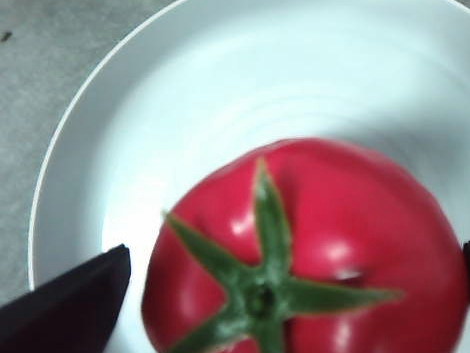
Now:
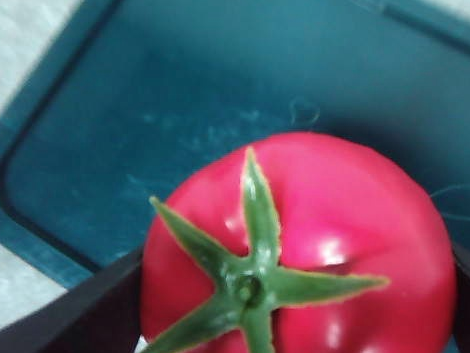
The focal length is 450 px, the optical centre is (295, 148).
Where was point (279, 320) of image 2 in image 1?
moved
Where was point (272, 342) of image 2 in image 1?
moved
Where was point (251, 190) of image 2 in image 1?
moved
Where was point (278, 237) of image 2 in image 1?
moved
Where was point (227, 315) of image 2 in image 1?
moved
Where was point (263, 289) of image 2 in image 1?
moved
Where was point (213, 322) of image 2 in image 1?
moved
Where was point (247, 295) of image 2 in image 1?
moved
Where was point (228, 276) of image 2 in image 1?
moved
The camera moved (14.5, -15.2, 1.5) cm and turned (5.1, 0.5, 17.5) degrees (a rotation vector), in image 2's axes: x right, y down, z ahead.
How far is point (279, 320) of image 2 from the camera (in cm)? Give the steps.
Same point in image 1: it moved, so can't triangulate
Estimated depth ≈ 10.2 cm
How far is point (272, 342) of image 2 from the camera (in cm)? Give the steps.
Same point in image 1: it moved, so can't triangulate
Estimated depth ≈ 10.2 cm
